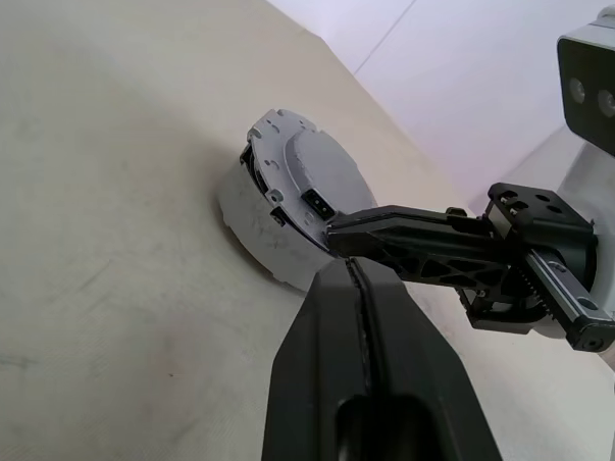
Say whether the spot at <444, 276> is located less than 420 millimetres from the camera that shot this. yes
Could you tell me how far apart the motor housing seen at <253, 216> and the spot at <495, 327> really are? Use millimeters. 116 millimetres
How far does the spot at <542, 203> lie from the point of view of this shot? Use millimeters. 161 millimetres
